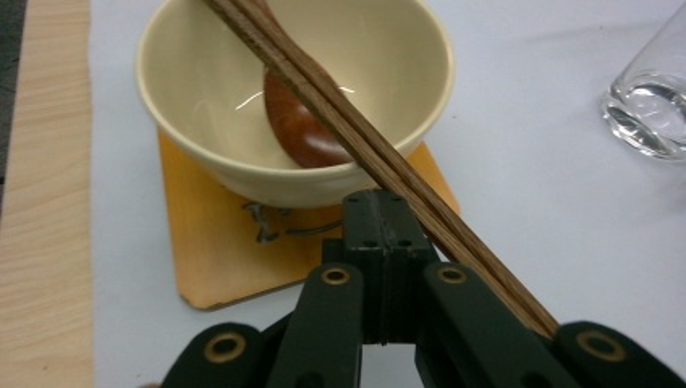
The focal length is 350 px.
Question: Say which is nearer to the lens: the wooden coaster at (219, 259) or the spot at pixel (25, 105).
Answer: The wooden coaster at (219, 259), I think.

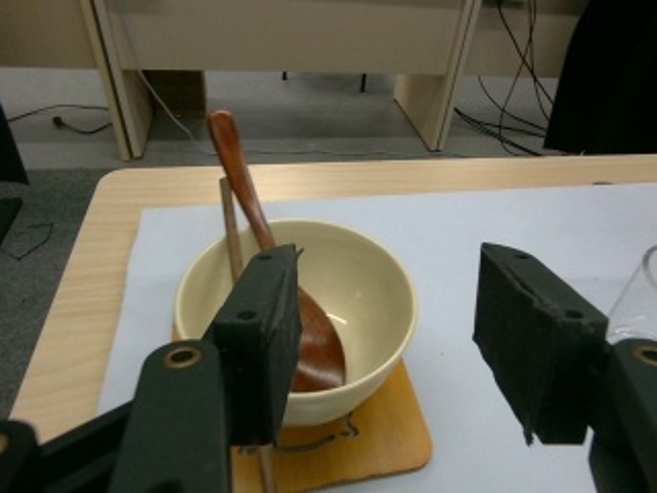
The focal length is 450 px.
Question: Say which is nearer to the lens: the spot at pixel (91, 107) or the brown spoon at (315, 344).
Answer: The brown spoon at (315, 344), I think.

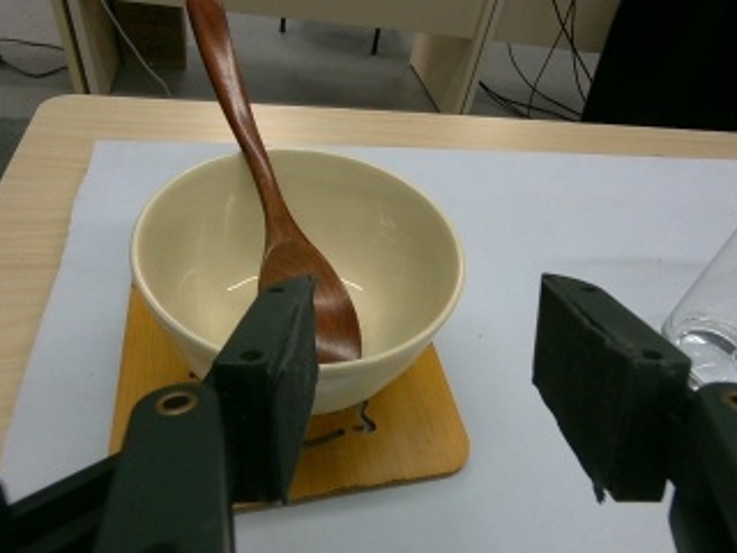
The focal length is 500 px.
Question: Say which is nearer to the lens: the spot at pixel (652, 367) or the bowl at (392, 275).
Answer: The spot at pixel (652, 367), I think.

